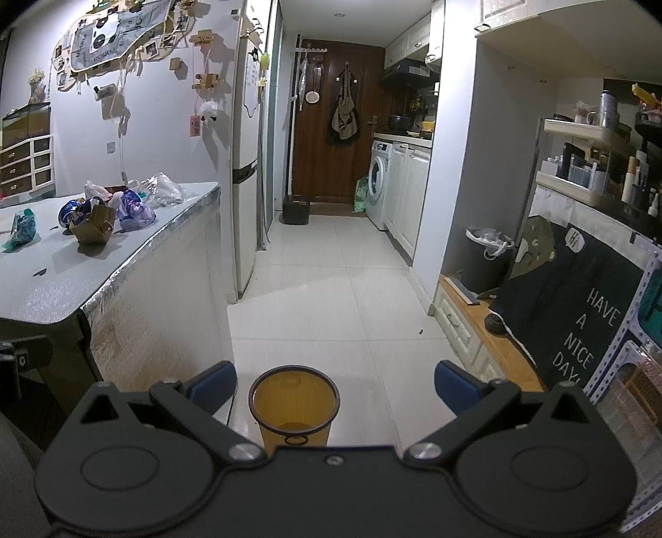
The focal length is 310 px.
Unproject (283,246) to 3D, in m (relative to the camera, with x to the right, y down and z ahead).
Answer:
(-0.431, -0.323, 2.354)

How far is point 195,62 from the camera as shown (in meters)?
0.993

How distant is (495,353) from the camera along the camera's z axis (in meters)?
1.047

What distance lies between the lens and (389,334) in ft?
4.906

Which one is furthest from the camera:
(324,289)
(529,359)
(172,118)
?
(324,289)

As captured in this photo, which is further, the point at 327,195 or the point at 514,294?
the point at 327,195

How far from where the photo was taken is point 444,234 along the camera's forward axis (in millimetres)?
1496

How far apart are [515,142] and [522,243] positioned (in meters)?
0.575

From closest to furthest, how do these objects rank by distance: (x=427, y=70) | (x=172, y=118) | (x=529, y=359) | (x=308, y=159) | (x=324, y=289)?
(x=529, y=359) < (x=172, y=118) < (x=324, y=289) < (x=427, y=70) < (x=308, y=159)

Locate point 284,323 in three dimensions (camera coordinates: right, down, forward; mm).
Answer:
(-269, 178, 1502)

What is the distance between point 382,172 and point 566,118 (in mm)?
2030

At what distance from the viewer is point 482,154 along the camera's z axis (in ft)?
4.055

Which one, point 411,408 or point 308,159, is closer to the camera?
point 411,408

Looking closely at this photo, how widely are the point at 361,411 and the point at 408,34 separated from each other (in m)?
2.852

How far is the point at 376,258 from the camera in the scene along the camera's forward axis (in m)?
2.299

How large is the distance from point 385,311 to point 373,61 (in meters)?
2.847

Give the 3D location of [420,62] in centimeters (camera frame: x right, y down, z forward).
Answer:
(73.9, -203.5, 217.3)

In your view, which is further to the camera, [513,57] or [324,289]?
[324,289]

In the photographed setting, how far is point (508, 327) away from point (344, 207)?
2.671 metres

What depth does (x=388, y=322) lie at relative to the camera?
1.590 metres

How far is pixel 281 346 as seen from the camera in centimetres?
135.4

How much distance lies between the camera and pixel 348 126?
3.062 metres

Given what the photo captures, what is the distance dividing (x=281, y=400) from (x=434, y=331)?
932 millimetres
